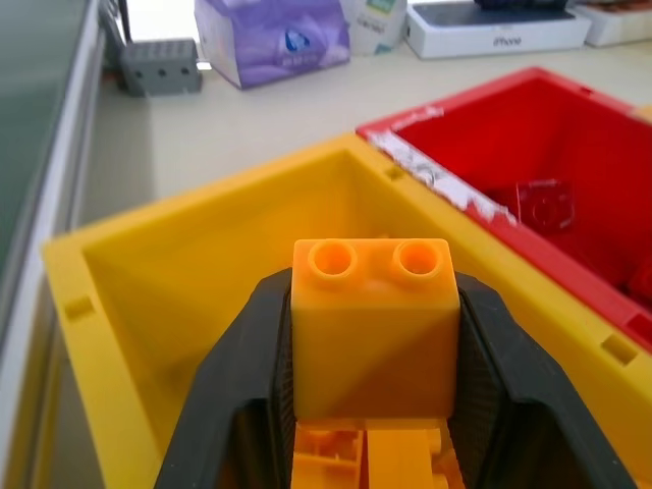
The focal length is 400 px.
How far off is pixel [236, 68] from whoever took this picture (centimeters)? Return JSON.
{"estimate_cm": 35.2}

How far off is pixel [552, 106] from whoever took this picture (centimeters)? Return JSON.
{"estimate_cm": 20.5}

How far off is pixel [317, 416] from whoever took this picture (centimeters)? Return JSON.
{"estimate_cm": 8.2}

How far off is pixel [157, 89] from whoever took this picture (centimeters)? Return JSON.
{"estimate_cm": 36.0}

